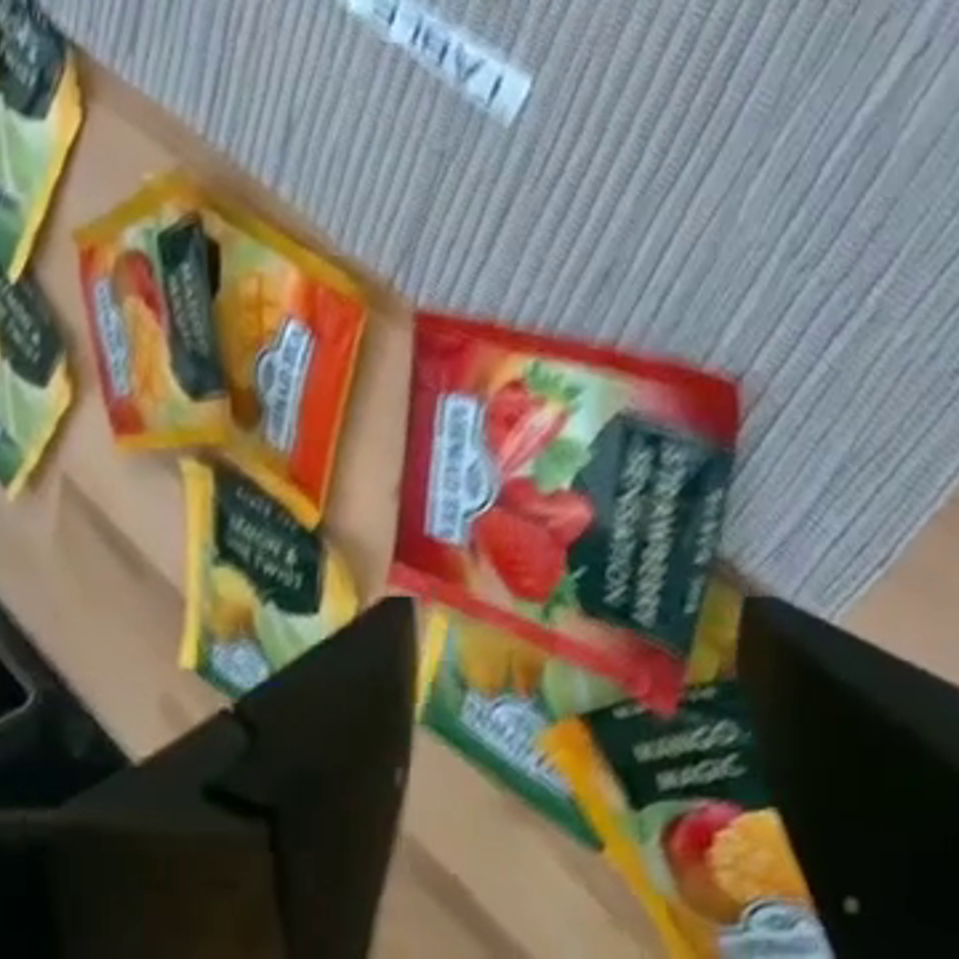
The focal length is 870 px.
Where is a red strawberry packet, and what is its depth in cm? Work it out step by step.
Position in the image: (568, 435)
Opposite edges: (525, 638), (585, 343)
Apparent size = √((585 - 525)² + (638 - 343)²) = 301 px
True size ≈ 6.4 cm
Distance = focal length × true size / apparent size = 870 × 6.4 / 301 = 18.5 cm
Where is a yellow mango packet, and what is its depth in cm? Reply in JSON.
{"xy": [273, 595], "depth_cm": 24.1}
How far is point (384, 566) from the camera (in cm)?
21.8
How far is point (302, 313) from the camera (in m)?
0.202
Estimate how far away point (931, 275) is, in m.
0.132
